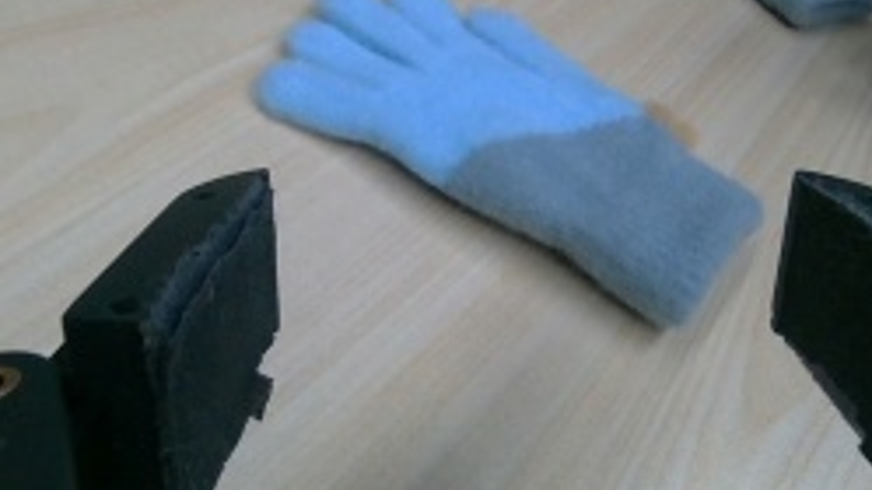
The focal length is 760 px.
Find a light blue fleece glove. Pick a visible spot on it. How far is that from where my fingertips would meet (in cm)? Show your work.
Where the fingertips would meet: at (531, 215), depth ≈ 11.2 cm
Light blue fleece glove: at (428, 82), depth ≈ 20.4 cm
Forward = object depth - fingertip depth = 20.4 - 11.2 = 9.2 cm
Right of the fingertips ≈ -1.9 cm
Down from the fingertips ≈ -3.0 cm
Straight-line distance = sqrt(forward^2 + right^2 + down^2) = sqrt(9.2^2 + (-1.9)^2 + (-3.0)^2) = 9.9 cm
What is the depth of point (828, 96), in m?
0.273
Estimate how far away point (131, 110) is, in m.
0.185
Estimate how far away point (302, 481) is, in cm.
13.7
